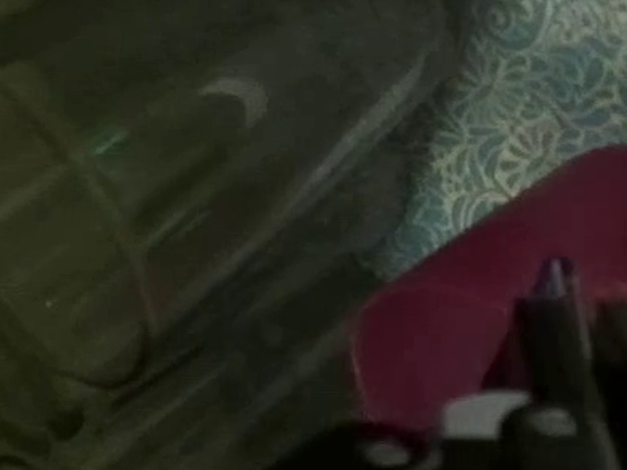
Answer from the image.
[request] What is the distance between the camera and pixel <307, 363>?
[reply] 46 cm.
[request] Depth-wise, which is further back, pixel <10, 186> or pixel <371, 262>?
[reply] Pixel <371, 262>.
[request] Is pixel <529, 364> nearer to the camera than pixel <20, 255>, or the other way round?
[reply] Pixel <529, 364>.
[request] From pixel <10, 186>, how far is pixel <307, 363>?
[reply] 21 cm.
[request] Kindly provide the distance between pixel <149, 8> and pixel <20, 255>.
[reply] 7 cm.
[request] i need the depth for pixel <149, 8>
[reply] 26 cm.
